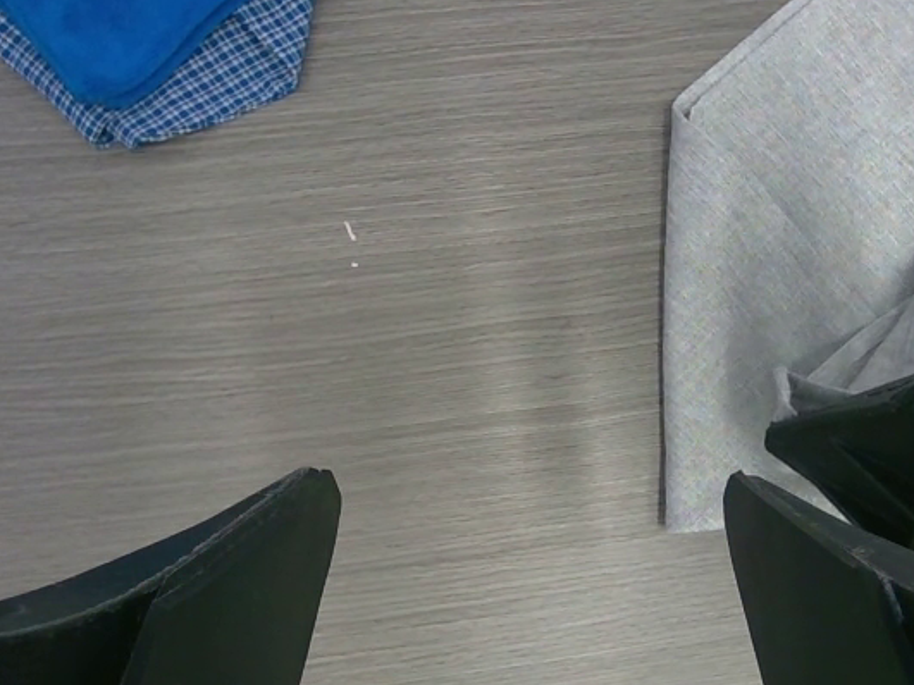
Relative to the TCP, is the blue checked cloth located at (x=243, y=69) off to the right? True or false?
false
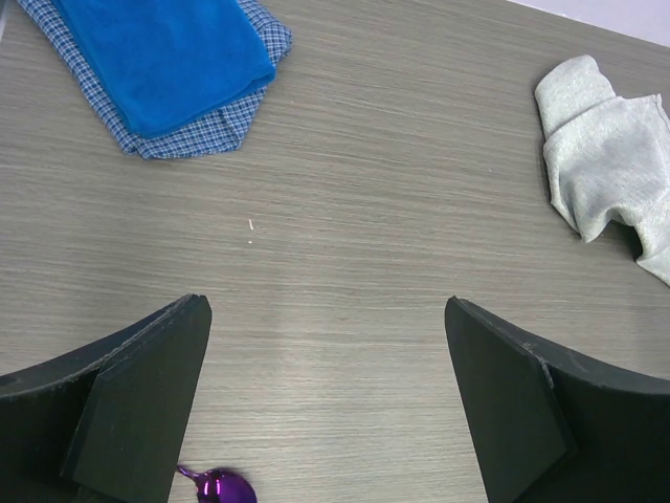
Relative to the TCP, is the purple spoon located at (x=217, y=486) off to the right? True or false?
false
